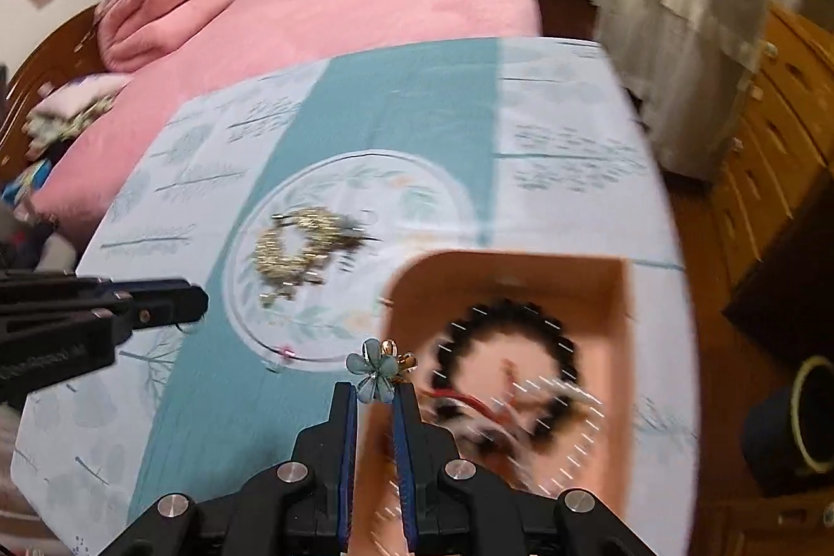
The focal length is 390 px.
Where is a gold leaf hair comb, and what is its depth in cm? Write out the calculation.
Location: (299, 247)
Opposite edges: (261, 281), (338, 213)
Size in pixels = √((338 − 261)² + (281 − 213)²) = 103 px
True size ≈ 8.3 cm
Depth = focal length × true size / size in pixels = 390 × 8.3 / 103 = 31.4 cm
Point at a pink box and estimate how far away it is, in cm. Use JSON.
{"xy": [622, 297], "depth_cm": 17.6}
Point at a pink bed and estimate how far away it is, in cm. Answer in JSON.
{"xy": [354, 12], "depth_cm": 85.2}
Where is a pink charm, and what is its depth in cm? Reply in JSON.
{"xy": [284, 352], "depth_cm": 26.8}
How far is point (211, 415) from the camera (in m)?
0.26
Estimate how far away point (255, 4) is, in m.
1.32
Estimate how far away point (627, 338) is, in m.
0.16
